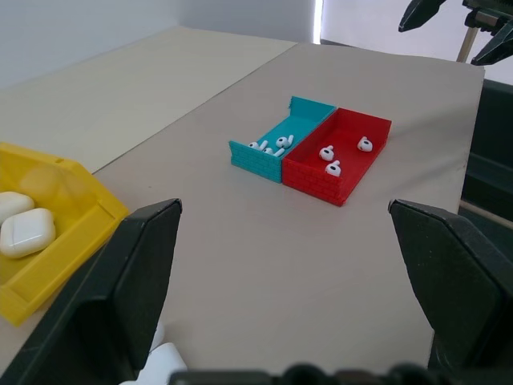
Width-wise, the red tray comes in at 0.080 m.
Going straight from the red tray at (342, 130) to the earbud at (326, 154) covers 0.070 m.
